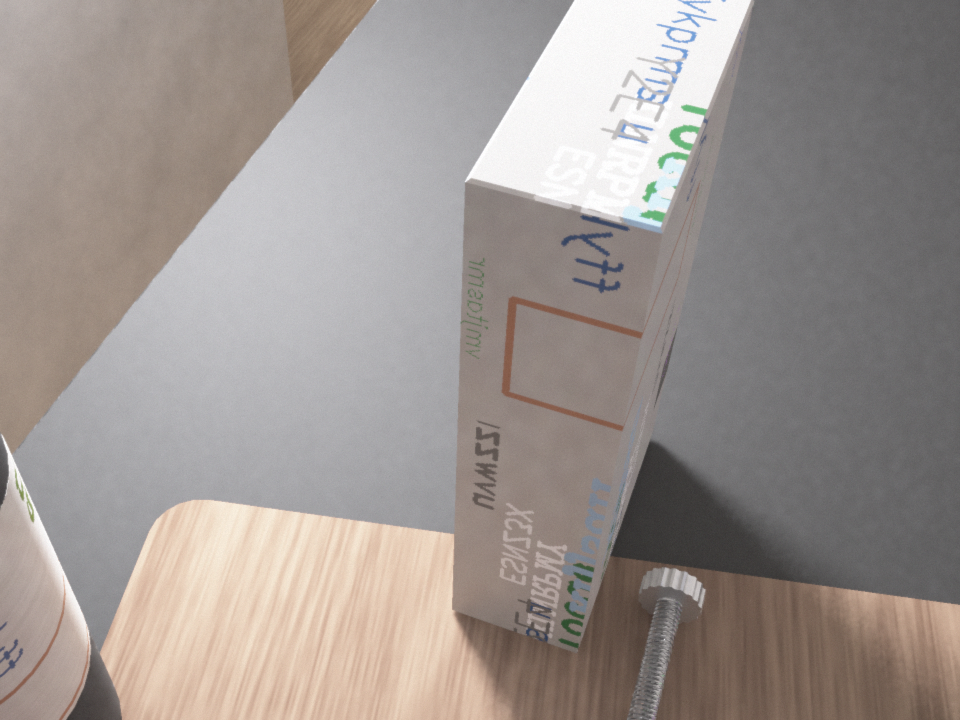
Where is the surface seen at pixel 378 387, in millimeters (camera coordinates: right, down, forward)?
(-36, 10, 405)

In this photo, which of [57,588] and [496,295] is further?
[57,588]

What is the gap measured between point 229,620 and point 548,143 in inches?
7.35

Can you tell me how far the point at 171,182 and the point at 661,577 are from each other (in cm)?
69.4

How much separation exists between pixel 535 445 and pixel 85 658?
0.124 metres

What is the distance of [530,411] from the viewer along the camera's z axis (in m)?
0.262

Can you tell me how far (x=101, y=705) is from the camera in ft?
0.967

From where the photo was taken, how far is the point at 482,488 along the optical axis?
0.955 ft

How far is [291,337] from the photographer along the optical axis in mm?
420

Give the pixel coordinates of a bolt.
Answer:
(668, 611)

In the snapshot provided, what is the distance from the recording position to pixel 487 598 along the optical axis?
0.330 metres

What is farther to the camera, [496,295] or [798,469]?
[798,469]

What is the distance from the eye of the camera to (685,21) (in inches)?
10.28

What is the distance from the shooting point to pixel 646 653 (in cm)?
32.3

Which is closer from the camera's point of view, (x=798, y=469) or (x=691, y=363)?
(x=798, y=469)

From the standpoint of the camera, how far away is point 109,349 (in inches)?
16.24

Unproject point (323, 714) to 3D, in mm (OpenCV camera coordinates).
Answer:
(-44, 100, 319)

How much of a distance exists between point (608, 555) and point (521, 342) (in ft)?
0.399
